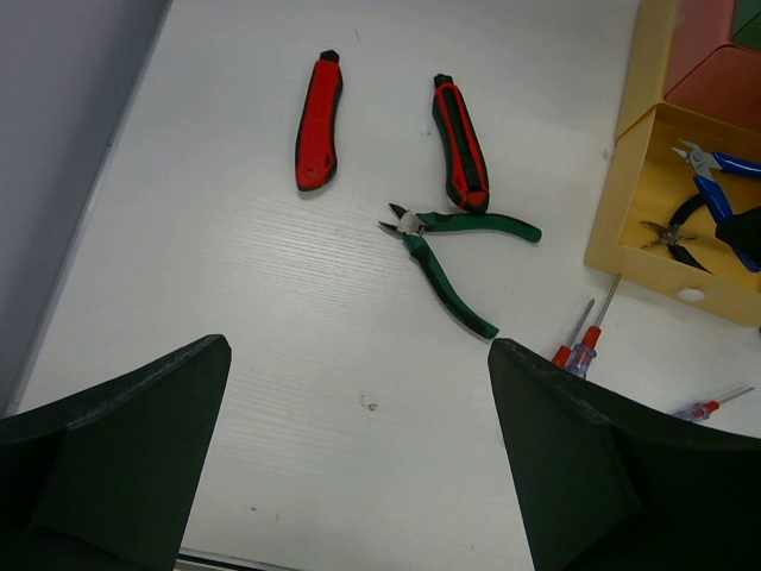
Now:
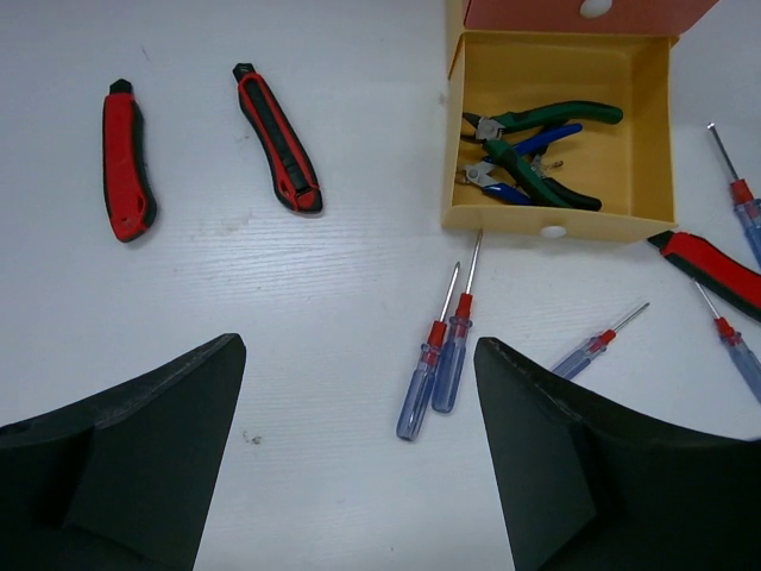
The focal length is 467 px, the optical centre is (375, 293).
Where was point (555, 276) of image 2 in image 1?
[673, 338]
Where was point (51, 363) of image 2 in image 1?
[201, 278]
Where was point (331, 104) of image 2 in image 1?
[509, 128]
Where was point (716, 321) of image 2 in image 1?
out of view
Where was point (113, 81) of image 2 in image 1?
[324, 50]
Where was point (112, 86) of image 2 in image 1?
[323, 53]
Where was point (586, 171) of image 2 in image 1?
[720, 254]
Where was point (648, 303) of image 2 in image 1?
[752, 388]
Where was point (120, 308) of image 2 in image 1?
[278, 248]
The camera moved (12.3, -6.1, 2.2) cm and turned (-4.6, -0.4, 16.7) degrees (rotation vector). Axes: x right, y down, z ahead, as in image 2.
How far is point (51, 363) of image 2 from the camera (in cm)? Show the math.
Match in image 1: (201, 278)
Lens distortion: small
Corrected for the turn = (201, 278) rotated by (4.6, 0.4, -16.7) degrees = (202, 291)
Shift in x = 202 - 51 = 151 px
Pixels from centre = 202 - 375 = -173 px
Depth = (focal length * move right - pixels from centre * move ahead) / shift = (467 * 12.3 - (-173) * 2.2) / 151 = (5744.1 - (-380.6)) / 151 = 6124.7 / 151 = 40.6 cm
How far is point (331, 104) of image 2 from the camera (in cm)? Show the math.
Match in image 1: (509, 128)
Lens distortion: small
Corrected for the turn = (509, 128) rotated by (4.6, 0.4, -16.7) degrees = (457, 51)
Shift in x = 457 - 331 = 126 px
Pixels from centre = 457 - 375 = 82 px
Depth = (focal length * move right - pixels from centre * move ahead) / shift = (467 * 12.3 - 82 * 2.2) / 126 = (5744.1 - 180.4) / 126 = 5563.7 / 126 = 44.2 cm
